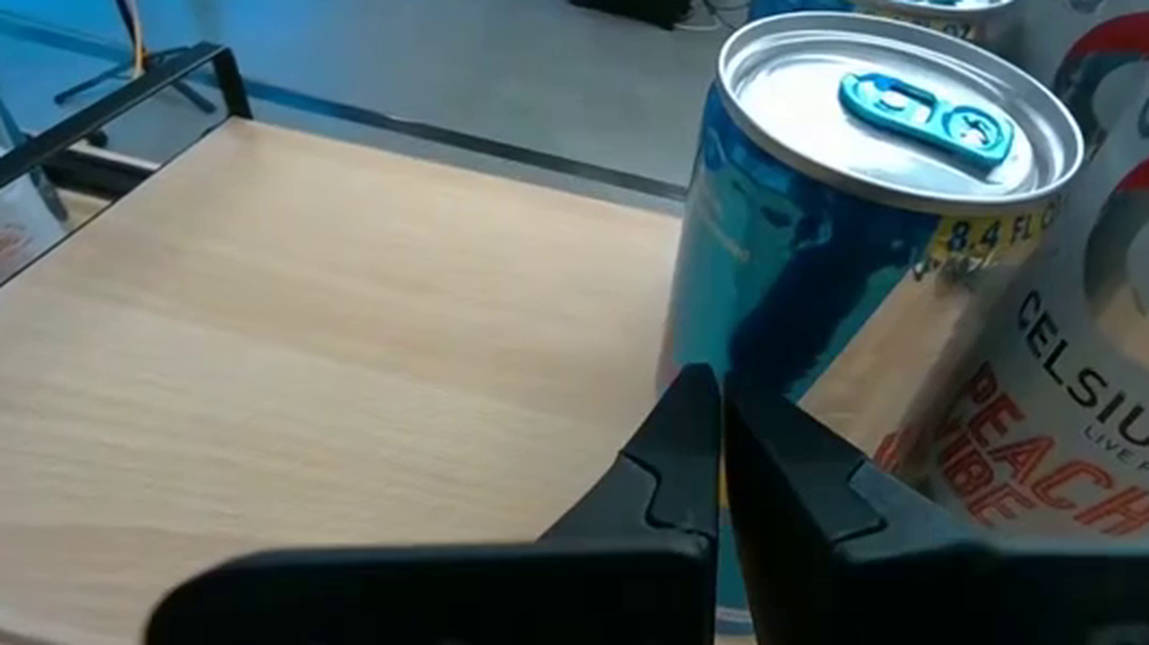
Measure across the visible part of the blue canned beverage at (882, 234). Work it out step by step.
True span ≈ 4.7 cm
Edges: (696, 174), (1006, 274)
Span in pixels = √((1006 − 696)² + (274 − 174)²) = 326 px
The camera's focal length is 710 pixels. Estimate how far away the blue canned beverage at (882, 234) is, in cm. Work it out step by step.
Distance from the camera = focal length × true span / span in pixels = 710 × 4.7 / 326 = 10.2 cm
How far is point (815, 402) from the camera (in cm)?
11.1
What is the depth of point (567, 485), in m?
0.195
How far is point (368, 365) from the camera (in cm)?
21.6
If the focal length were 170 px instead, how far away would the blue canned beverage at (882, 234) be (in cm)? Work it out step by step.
Distance from the camera = focal length × true span / span in pixels = 170 × 4.7 / 326 = 2.5 cm
